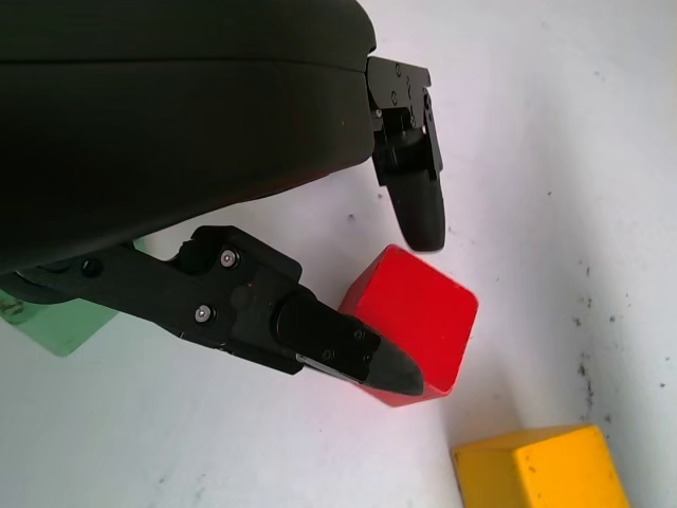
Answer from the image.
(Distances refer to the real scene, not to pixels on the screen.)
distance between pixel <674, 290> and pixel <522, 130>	13.8 centimeters
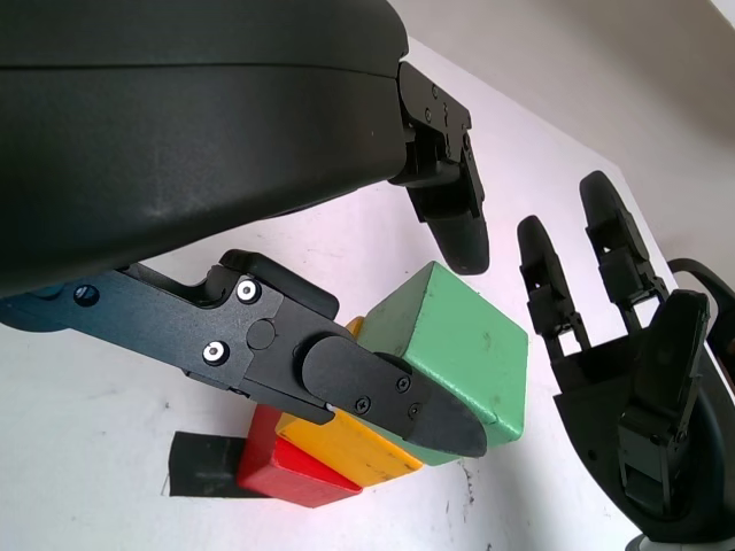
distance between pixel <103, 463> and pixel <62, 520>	2.2 centimeters
